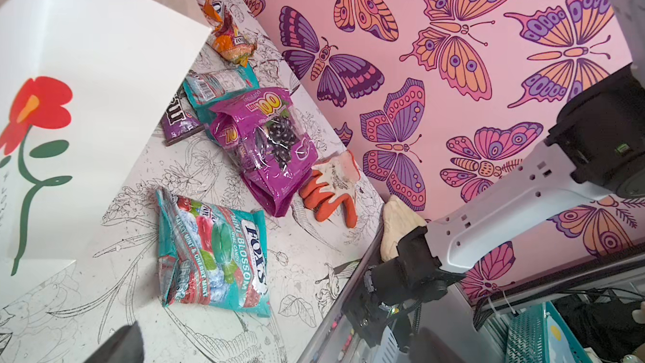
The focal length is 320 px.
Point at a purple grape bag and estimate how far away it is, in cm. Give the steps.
Position in the image: (256, 129)
Edges: (237, 165), (305, 132)
Apparent span = sqrt((305 - 237)^2 + (165 - 132)^2) = 76 px
True span: about 11.9 cm
Distance from the camera = focal length * true span / apparent span = 320 * 11.9 / 76 = 50.1 cm
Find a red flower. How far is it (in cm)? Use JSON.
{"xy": [41, 97], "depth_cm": 13.3}
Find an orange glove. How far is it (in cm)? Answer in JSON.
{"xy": [326, 191], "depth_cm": 59.4}
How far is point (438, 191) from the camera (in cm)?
76.6
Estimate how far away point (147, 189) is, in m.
0.384
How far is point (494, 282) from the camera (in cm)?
76.7
